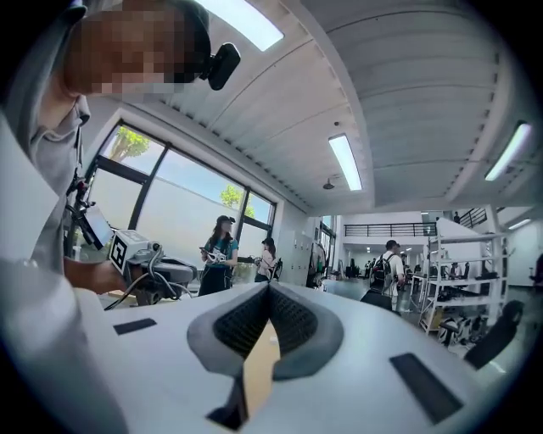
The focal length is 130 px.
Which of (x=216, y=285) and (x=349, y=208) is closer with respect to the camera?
(x=216, y=285)

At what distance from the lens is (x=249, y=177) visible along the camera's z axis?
89.71 inches

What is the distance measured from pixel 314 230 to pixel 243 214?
254.5 centimetres

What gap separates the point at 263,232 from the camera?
2.89 m

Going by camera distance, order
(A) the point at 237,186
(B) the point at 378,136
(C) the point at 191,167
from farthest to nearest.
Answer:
(A) the point at 237,186 > (C) the point at 191,167 > (B) the point at 378,136

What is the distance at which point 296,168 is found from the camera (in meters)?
2.24

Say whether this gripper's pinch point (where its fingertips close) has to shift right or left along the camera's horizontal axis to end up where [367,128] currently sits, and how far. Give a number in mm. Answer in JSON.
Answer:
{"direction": "right", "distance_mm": 1189}

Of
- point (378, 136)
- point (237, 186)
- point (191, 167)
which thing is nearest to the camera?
point (378, 136)

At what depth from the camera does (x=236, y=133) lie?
5.482 feet

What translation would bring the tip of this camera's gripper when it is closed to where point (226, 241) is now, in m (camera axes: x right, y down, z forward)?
(-0.529, 0.226, 1.401)

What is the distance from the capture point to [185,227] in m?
1.78

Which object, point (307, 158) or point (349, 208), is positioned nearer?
point (307, 158)

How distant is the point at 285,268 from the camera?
2474 millimetres

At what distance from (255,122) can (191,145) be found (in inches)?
38.31

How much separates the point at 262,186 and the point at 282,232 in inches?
42.21

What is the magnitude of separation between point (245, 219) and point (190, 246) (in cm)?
113.9

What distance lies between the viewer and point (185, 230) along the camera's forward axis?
1.78m

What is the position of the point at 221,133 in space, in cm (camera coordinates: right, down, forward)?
(-76.5, -130.1, 168.9)

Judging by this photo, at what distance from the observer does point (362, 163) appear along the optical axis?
1713mm

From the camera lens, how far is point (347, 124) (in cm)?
120.3

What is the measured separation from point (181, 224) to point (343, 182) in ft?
9.83

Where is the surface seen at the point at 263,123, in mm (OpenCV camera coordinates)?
(-99, -1245, 1458)

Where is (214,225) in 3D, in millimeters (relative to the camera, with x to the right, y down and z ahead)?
(-984, 132, 2122)

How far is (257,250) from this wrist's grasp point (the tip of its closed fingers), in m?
2.71

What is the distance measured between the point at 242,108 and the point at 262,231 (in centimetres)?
230.6

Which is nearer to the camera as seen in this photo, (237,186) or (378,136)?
(378,136)

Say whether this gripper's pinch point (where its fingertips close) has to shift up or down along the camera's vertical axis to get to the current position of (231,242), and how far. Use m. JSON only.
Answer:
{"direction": "down", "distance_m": 0.248}
